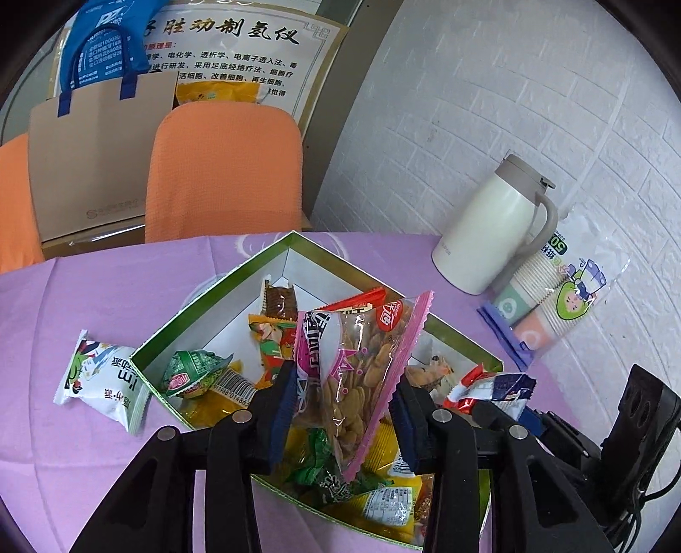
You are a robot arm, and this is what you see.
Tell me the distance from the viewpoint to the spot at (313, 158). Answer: Approx. 91.2 cm.
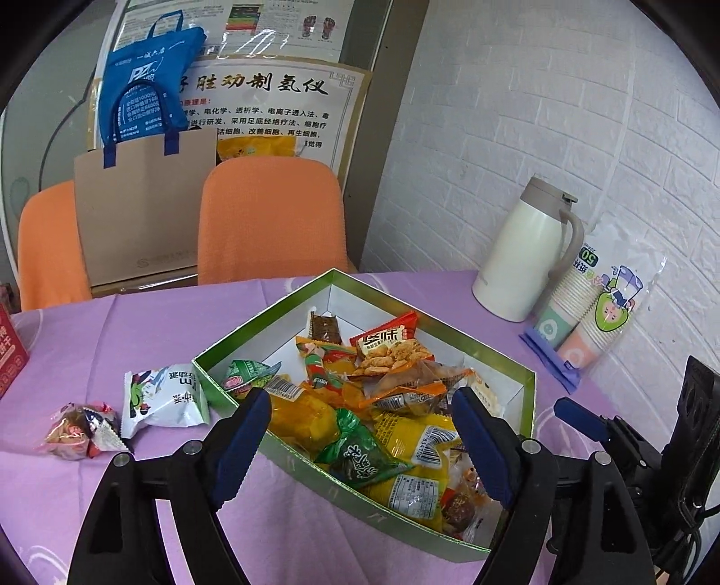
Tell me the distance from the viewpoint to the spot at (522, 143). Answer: Approx. 44.1 cm.
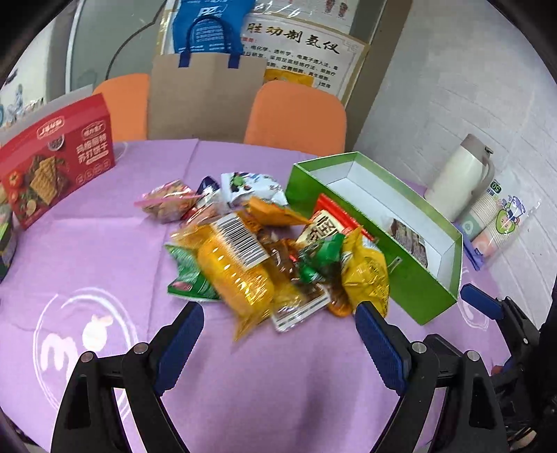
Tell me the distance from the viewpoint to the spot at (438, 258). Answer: Approx. 34.2 cm.
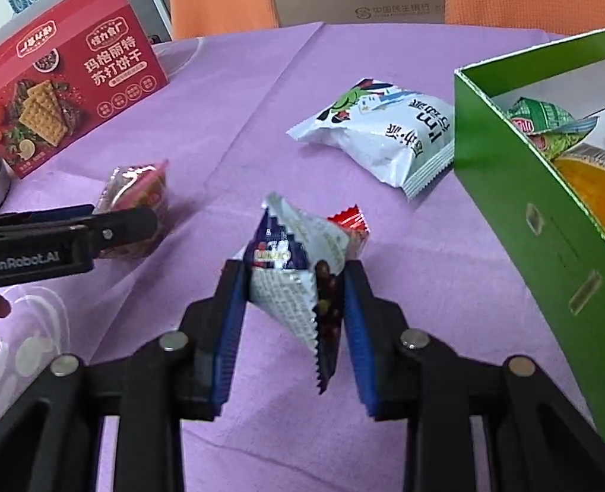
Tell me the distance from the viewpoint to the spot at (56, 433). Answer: Approx. 4.9 cm.
